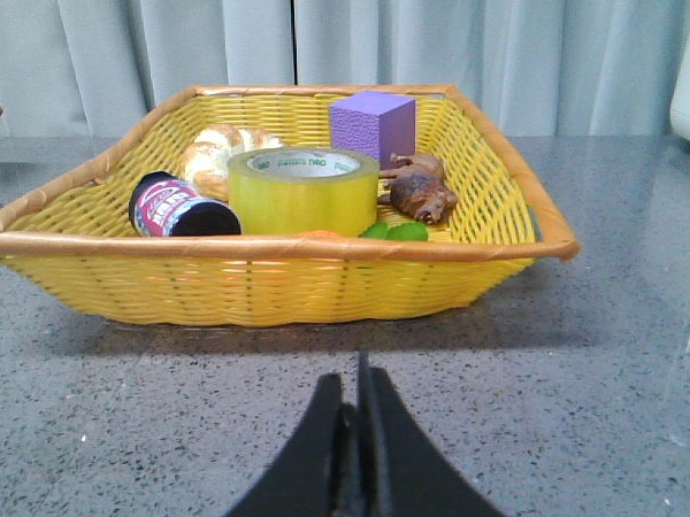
- Which border of the frame, right or left, lies nearest the small printed bottle seen at (167, 205)?
- left
- Suppose a grasp at the current spot misses the tape. Seen from the camera, which side of the tape did the empty grasp land on, right or left?
- right
- If the photo were cut vertically halfway between the purple block seen at (372, 123) and the small printed bottle seen at (167, 205), would the purple block seen at (372, 123) be on the right or left piece?
- right
- If the next step is backing off from the tape, which way, right or left in the camera image, should the gripper head?
- right
